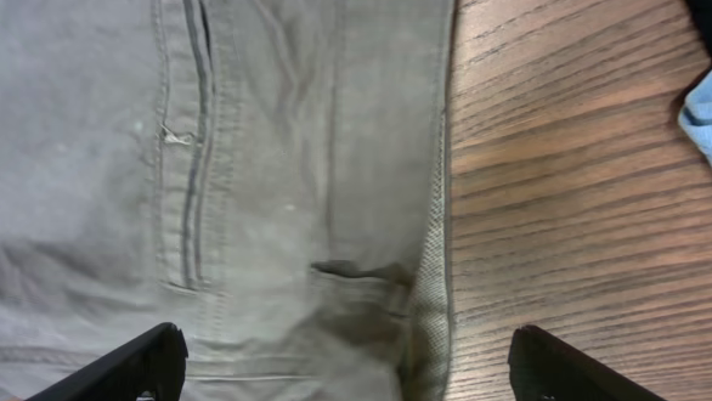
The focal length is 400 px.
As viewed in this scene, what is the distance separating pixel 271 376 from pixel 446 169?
148 millimetres

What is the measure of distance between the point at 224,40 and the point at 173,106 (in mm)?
42

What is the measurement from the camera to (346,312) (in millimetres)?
196

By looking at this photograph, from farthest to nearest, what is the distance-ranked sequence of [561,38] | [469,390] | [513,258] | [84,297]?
[84,297], [469,390], [513,258], [561,38]

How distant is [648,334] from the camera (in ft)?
0.541

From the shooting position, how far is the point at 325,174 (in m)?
0.181

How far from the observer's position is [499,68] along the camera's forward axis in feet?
0.511

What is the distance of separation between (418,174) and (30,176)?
229 millimetres

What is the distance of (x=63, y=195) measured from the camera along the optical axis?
0.738 feet

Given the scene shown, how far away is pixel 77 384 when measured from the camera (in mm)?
62

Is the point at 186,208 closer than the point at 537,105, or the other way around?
the point at 537,105

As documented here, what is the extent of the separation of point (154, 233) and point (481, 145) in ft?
0.570

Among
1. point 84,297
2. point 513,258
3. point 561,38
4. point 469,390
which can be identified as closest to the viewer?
point 561,38

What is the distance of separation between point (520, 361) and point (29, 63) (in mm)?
276

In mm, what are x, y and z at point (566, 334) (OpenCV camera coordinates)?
(92, 59, 174)

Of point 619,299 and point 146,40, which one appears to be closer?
point 619,299

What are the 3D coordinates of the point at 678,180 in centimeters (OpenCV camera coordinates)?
(12.1, -0.7, 14.9)

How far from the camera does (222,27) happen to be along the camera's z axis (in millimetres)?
178

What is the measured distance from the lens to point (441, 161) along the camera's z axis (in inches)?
6.69

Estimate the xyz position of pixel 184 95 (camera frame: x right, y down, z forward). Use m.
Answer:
(-0.084, -0.051, 0.189)

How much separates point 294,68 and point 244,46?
0.026m

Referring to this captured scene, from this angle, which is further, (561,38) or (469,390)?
(469,390)

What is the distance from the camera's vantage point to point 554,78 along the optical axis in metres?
0.152
